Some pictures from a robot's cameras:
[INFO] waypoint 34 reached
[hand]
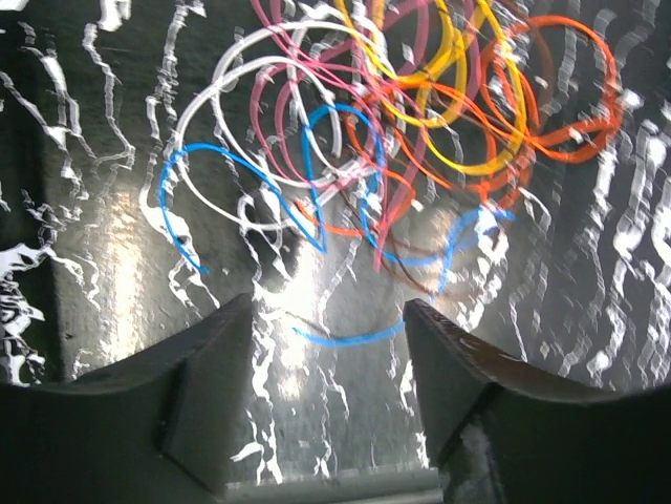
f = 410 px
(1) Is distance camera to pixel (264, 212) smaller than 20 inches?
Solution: Yes.
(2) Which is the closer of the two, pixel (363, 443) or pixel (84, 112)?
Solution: Closer: pixel (84, 112)
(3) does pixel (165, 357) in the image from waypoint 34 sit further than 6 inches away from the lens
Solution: No.
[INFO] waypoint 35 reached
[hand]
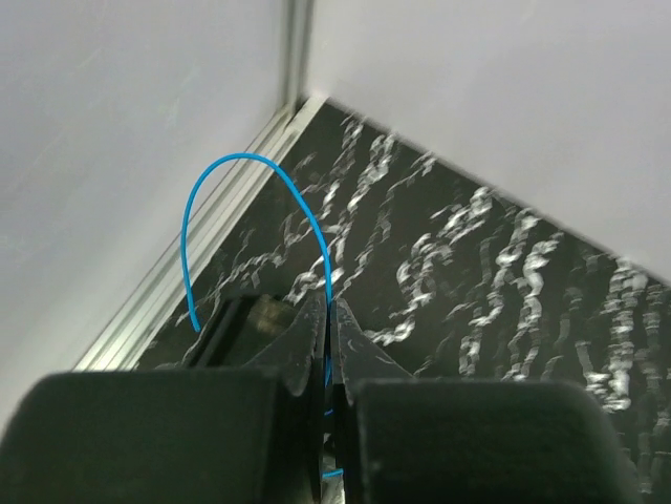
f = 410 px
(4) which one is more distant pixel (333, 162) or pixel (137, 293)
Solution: I think pixel (333, 162).
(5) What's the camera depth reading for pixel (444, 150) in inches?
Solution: That's 23.0 inches.
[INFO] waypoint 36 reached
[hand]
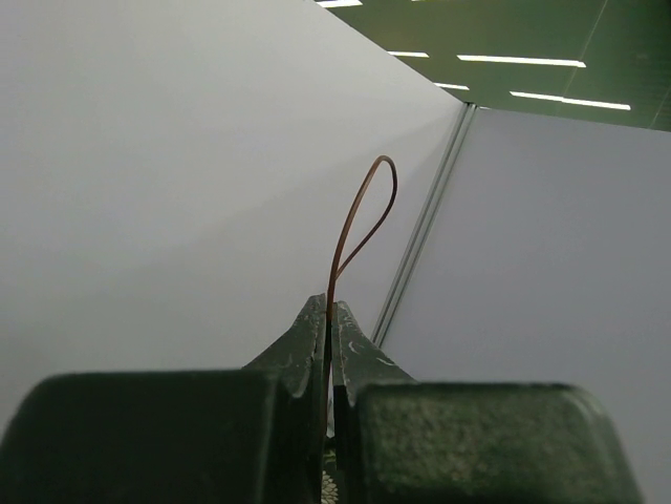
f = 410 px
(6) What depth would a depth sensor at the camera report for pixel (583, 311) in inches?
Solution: Depth: 31.3 inches.
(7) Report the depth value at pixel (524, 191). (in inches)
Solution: Maybe 35.5 inches.
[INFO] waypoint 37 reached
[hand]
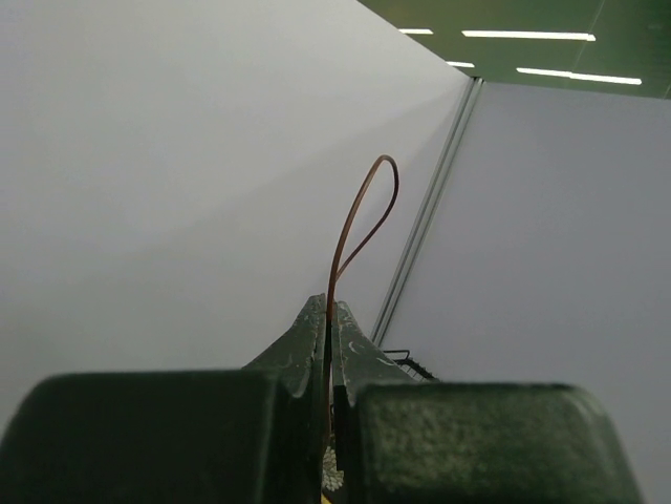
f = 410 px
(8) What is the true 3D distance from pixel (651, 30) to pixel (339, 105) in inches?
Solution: About 110.5 inches.
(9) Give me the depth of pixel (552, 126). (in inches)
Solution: 33.6 inches or so.
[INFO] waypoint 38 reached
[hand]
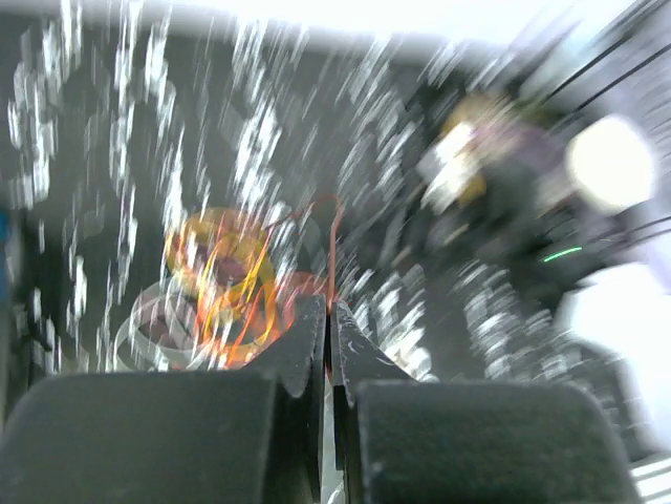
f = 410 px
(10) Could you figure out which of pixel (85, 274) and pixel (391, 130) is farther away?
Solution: Pixel (391, 130), by depth.
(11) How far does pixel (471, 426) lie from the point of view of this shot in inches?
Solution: Depth: 1.3 inches.
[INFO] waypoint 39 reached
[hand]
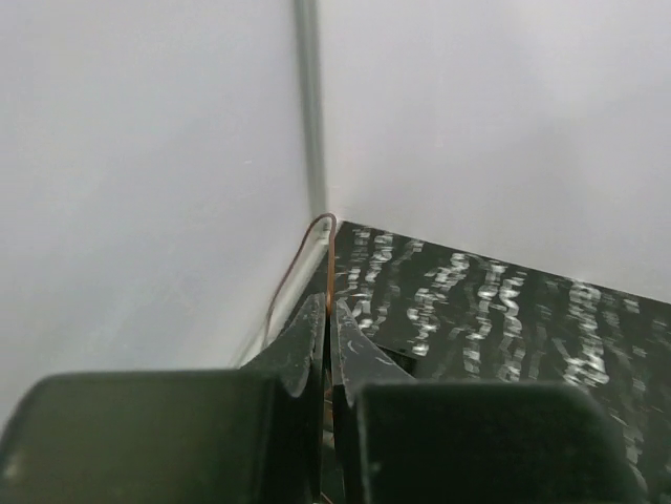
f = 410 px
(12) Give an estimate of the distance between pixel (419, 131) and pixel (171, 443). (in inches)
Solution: Roughly 28.3 inches in a straight line.
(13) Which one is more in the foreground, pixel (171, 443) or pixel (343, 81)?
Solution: Pixel (171, 443) is the nearer one.
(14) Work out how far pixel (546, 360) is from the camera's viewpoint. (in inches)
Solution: About 26.6 inches from the camera.
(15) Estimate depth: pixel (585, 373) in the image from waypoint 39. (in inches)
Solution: It's about 25.8 inches away.
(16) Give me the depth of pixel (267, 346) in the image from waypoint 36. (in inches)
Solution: Roughly 3.8 inches from the viewpoint.
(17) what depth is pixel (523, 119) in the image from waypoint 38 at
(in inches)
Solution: Depth: 29.2 inches.
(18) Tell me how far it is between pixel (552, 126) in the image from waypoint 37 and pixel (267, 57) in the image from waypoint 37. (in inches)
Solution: It comes to 23.7 inches.
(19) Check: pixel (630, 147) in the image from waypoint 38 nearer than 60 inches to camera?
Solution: Yes.
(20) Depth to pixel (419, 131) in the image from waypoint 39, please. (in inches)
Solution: The depth is 27.4 inches.
